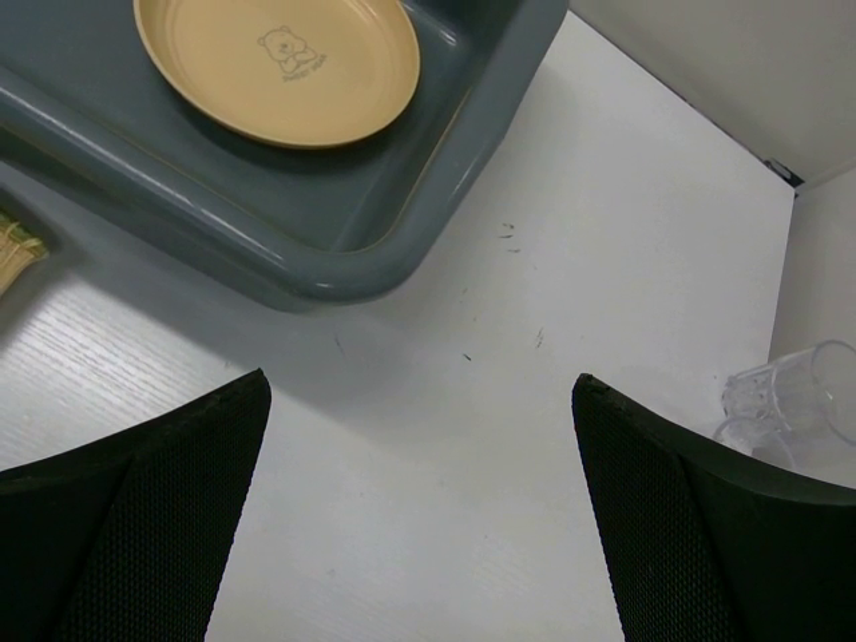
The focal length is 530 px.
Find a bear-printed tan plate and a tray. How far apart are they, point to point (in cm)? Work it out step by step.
Bear-printed tan plate: pixel (292, 72), depth ≈ 38.6 cm
Tray: pixel (340, 210), depth ≈ 37.7 cm
Difference across the image ≈ 11.1 cm
Depth difference = 38.6 − 37.7 = 0.9 cm
Total distance = √(difference across the image² + depth difference²) = √(11.1² + 0.9²) = 11.1 cm
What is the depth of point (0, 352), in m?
0.282
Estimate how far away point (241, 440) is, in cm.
12.9
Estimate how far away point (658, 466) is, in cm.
9.0
